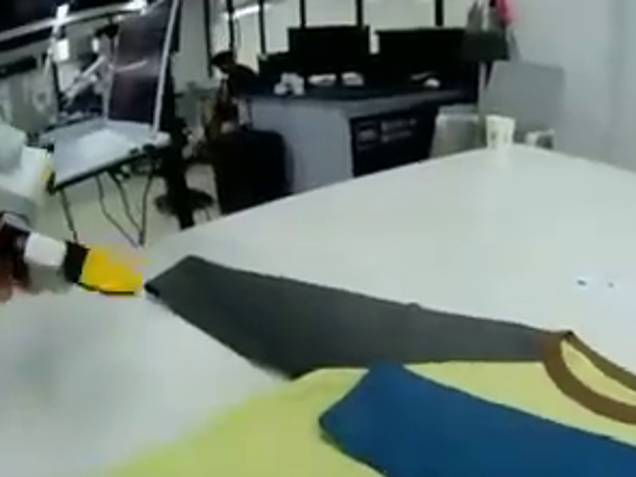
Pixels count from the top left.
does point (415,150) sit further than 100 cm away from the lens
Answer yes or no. Yes
